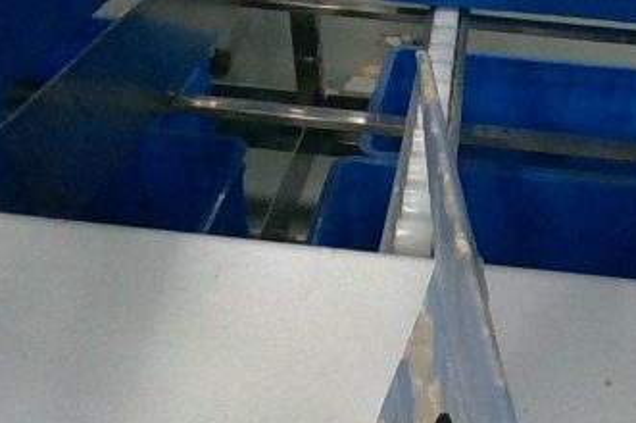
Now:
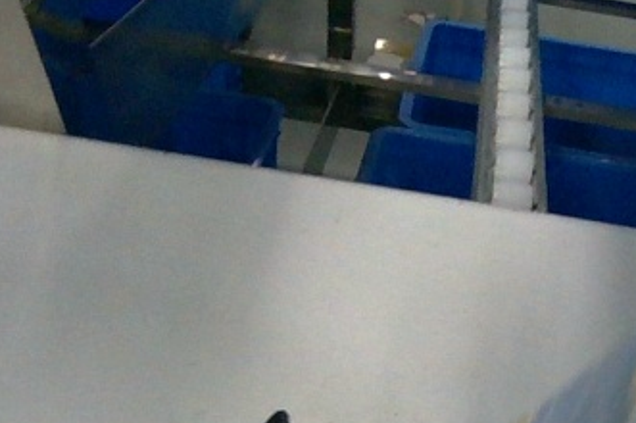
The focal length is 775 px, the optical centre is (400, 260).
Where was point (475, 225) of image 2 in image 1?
[348, 273]
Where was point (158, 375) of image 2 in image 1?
out of view
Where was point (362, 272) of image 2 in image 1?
[238, 323]
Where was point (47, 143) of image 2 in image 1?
out of view
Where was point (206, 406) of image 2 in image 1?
out of view
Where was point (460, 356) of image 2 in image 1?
[321, 399]
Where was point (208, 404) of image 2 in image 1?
out of view
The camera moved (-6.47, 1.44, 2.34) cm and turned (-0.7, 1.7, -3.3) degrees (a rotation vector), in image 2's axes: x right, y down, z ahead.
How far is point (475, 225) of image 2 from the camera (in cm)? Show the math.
In image 1: (348, 273)
Lens distortion: small
With the camera's turn undone = (348, 273) rotated by (0.7, -1.7, 3.3) degrees = (324, 260)
Parallax in x = 324 - 475 = -151 px
Pixels from centre = 324 - 400 = -76 px
Depth = (focal length * move right - pixels from centre * move ahead) / parallax = (775 * (-6.47) - (-76) * 2.34) / (-151) = (-5014.25 - (-177.84)) / (-151) = -4836.41 / (-151) = 32.0 cm
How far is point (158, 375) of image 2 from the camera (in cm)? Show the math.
In image 1: out of view, so can't triangulate
Depth by eye: about 27.0 cm
